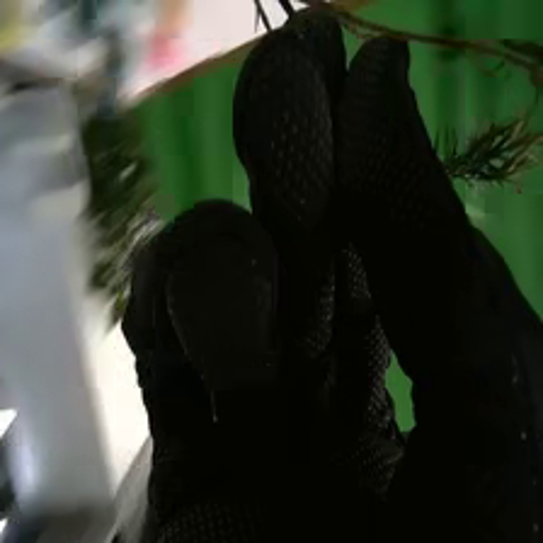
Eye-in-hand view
The spot at (25,119) and the spot at (90,236): which is further from the camera? The spot at (90,236).
Distance from camera: which is greater, the spot at (64,243) or the spot at (410,30)? The spot at (64,243).
Could you estimate how far the spot at (122,299) is from the camera? About 3.15 meters.
